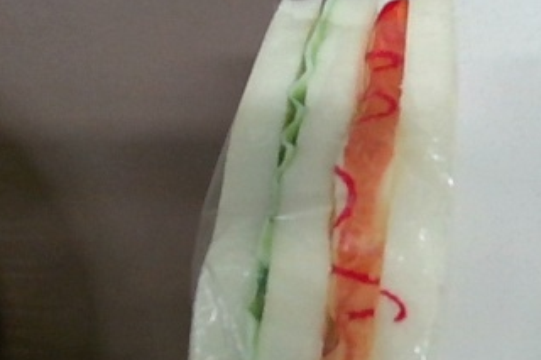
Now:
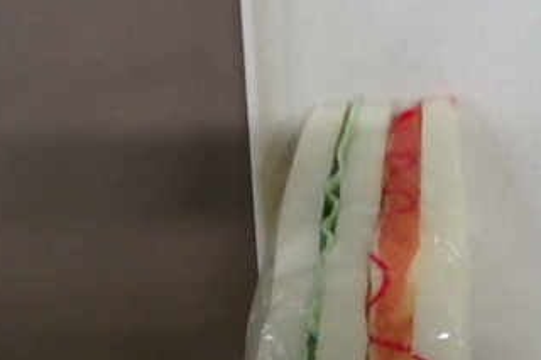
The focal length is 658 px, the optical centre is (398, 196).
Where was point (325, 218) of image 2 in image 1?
moved
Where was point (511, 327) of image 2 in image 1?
[536, 211]
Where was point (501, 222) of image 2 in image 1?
[535, 129]
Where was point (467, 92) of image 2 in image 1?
[517, 30]
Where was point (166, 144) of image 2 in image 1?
hidden
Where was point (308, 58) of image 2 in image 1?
out of view
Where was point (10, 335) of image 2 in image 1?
[143, 207]
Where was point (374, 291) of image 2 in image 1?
moved
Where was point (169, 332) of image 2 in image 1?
hidden
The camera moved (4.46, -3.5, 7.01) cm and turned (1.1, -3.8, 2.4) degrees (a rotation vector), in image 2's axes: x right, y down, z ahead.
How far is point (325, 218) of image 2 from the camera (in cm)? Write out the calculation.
Match in image 1: it moved, so can't triangulate
Depth by eye ≈ 18.1 cm
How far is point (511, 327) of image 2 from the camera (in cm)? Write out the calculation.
Match in image 1: (536, 211)
Lens distortion: small
With the camera's turn undone = (536, 211) rotated by (-1.1, 3.8, -2.4) degrees = (583, 217)
Parallax in y = 217 - 327 = -110 px
Pixels from centre = 217 - 196 = 21 px
Depth = (focal length * move down - pixels from centre * move ahead) / parallax = (658 * (-3.5) - 21 * 7.01) / (-110) = (-2303 - 147.21) / (-110) = -2450.21 / (-110) = 22.3 cm
